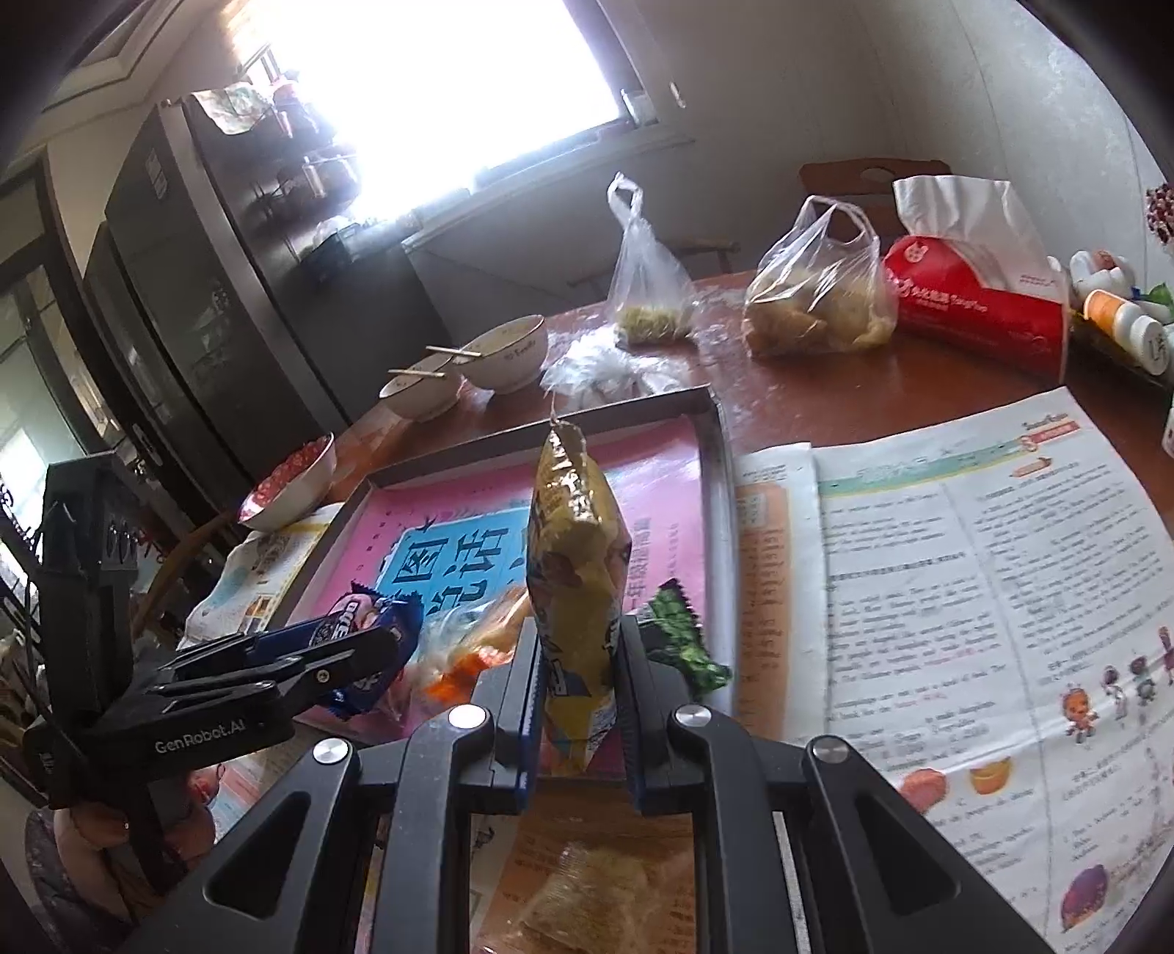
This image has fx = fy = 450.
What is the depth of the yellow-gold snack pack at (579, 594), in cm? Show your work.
True size ≈ 2.0 cm
Edges: (527, 594), (623, 594)
Size in pixels = 623 − 527 = 96 px
Distance = focal length × true size / size in pixels = 450 × 2.0 / 96 = 9.4 cm
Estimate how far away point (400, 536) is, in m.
0.332
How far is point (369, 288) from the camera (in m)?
1.024
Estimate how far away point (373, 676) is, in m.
0.169
